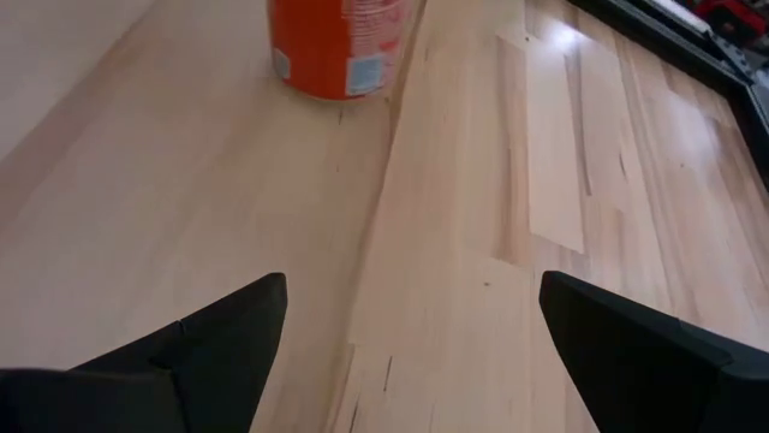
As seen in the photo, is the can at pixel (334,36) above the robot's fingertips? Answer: yes
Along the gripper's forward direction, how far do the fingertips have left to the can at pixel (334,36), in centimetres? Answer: 8.9 cm
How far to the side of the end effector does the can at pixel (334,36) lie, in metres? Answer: 0.031 m to the left
